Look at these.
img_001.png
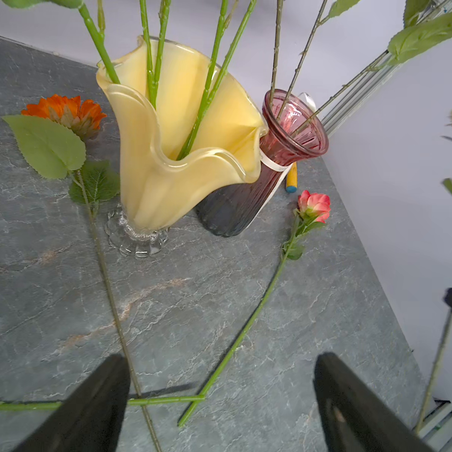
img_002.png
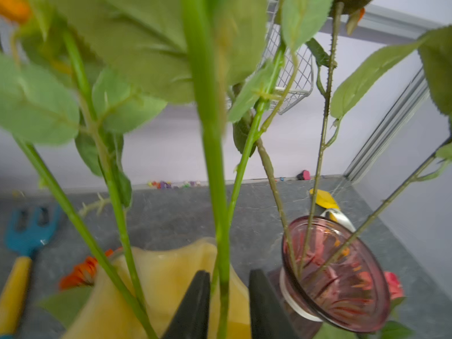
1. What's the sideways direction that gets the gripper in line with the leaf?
right
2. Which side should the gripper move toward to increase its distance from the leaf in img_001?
right
